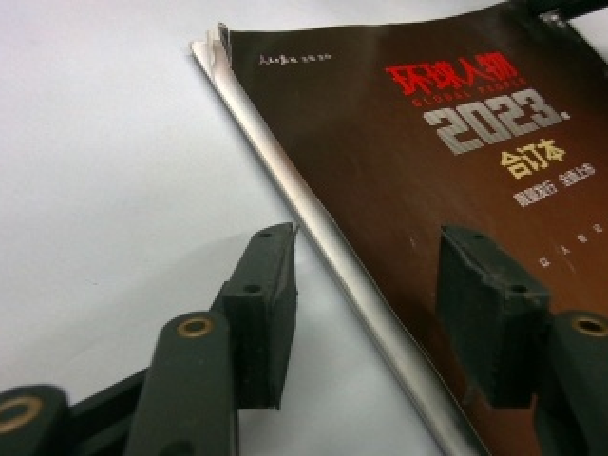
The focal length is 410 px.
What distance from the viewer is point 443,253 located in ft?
0.305

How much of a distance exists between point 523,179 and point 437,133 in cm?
3.8

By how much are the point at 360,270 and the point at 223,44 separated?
0.327ft

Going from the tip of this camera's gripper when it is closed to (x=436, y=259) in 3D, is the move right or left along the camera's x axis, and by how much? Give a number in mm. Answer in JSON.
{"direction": "right", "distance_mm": 23}

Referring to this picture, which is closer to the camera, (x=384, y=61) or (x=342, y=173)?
(x=342, y=173)

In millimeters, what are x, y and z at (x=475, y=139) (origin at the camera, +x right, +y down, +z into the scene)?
(70, -36, 161)

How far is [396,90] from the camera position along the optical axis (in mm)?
167

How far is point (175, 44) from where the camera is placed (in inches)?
6.27

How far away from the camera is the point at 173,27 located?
16.4 cm

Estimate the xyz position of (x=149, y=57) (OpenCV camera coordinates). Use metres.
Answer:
(-0.055, -0.061, 0.152)

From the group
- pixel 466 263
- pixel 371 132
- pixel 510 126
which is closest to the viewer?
pixel 466 263

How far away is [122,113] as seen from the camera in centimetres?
13.5

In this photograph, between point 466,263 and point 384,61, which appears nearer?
point 466,263

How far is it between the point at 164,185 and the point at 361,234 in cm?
6.0

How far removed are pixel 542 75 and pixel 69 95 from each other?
215mm

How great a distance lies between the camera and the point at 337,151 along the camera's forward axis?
139 millimetres

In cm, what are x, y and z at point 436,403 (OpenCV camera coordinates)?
(3.4, 4.5, 10.2)

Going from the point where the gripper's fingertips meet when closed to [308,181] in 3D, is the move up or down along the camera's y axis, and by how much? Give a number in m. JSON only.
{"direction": "up", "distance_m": 0.022}

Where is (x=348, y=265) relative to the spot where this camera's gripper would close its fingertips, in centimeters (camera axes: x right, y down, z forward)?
(-0.5, 0.3, 0.7)

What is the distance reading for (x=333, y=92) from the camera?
0.513 ft

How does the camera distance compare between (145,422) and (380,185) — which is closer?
(145,422)

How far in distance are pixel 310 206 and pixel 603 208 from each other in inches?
4.85

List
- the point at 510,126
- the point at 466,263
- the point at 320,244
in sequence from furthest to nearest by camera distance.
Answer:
the point at 510,126
the point at 320,244
the point at 466,263

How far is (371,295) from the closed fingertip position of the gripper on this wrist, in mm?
12

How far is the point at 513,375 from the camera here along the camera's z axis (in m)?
0.068

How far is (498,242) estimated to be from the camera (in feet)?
0.441
